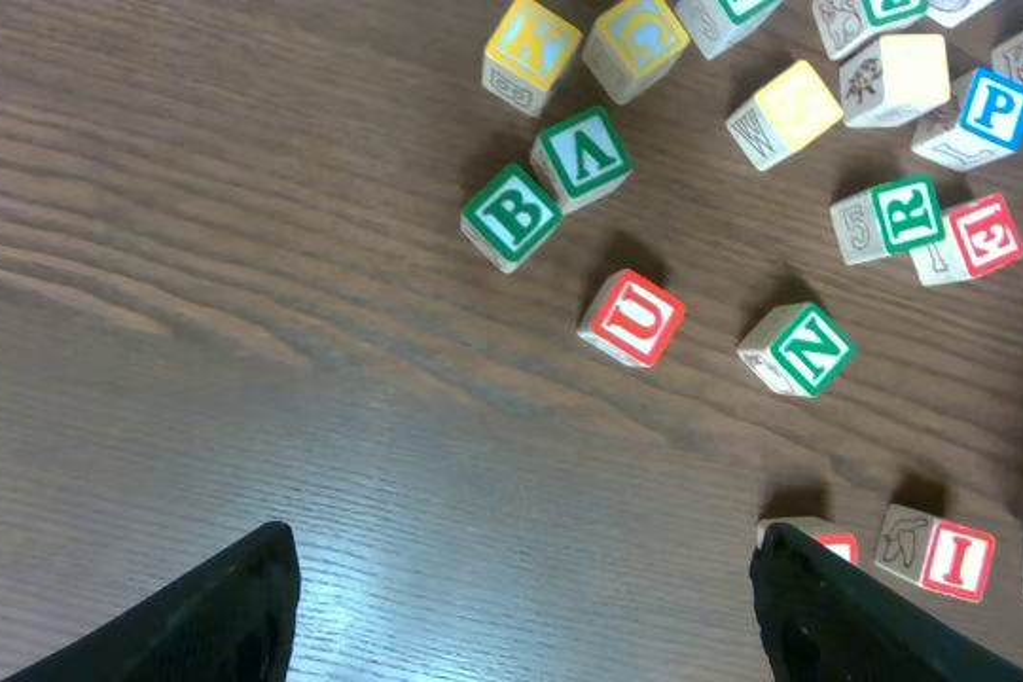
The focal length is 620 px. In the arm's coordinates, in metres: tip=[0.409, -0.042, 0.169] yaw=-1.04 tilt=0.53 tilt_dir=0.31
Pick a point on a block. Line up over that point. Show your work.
Block: at (537, 38)
Where the gripper would land: (466, 439)
Error right in the picture ≈ 0.024 m
Error up in the picture ≈ 0.163 m
Picture right, in the arm's axes = (cos(yaw), sin(yaw)) = (cos(-1.04), sin(-1.04)) = (0.506, -0.862)
Picture up, in the arm's axes = (-sin(yaw), cos(yaw)) = (0.862, 0.506)
Move = error right × picture right + error up × picture up = 0.024 × (0.506, -0.862) + 0.163 × (0.862, 0.506) = (0.153, 0.062) m
Target = tip + move = (0.409, -0.042) + (0.153, 0.062) = (0.562, 0.020) m
Distance to move = √(0.153² + 0.062²) = 0.165 m
Lined up to begin with (within 0.02 m)? 0.165 ≥ 0.02, so no
